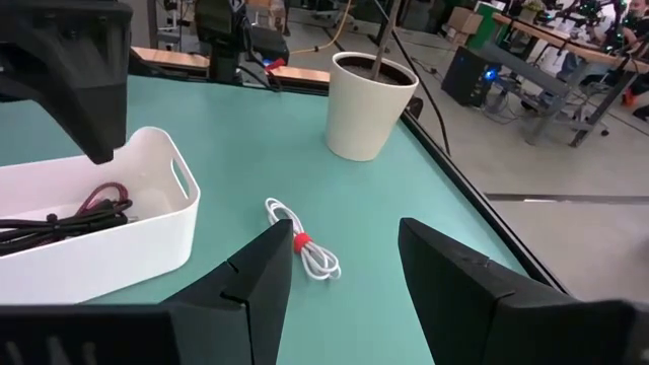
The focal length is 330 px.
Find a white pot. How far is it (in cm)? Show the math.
Pixel: (368, 102)
Edge pixels: (328, 99), (398, 116)
Size in pixels = √((398 − 328)² + (116 − 99)²) = 72 px
Actual size ≈ 10.8 cm
Depth = focal length × actual size ÷ size in pixels = 330 × 10.8 ÷ 72 = 49.5 cm
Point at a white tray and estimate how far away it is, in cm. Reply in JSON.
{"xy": [66, 272], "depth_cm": 23.7}
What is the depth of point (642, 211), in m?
2.356
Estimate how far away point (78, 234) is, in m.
0.290
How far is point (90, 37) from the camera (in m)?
0.173
